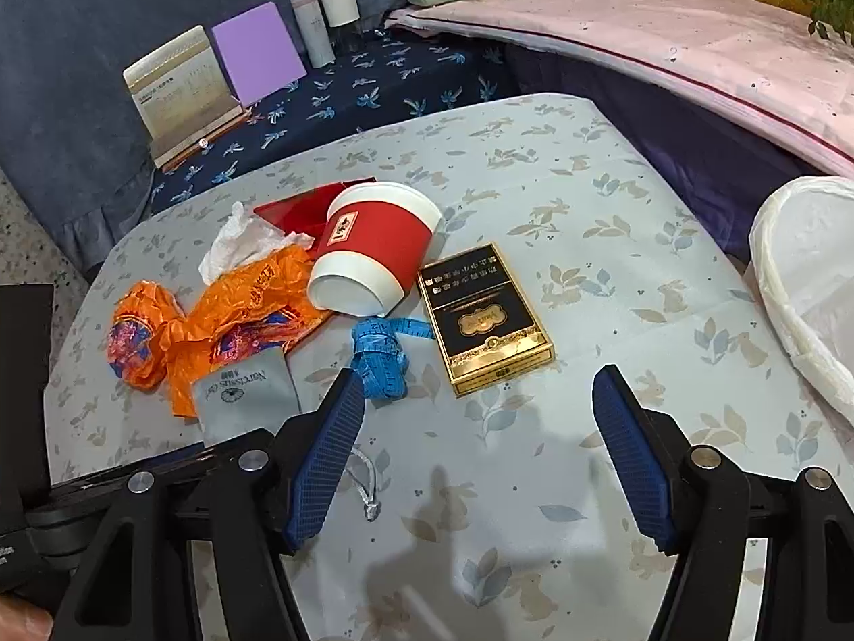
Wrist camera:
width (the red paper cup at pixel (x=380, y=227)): 6 cm.
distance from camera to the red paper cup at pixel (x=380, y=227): 25 cm.
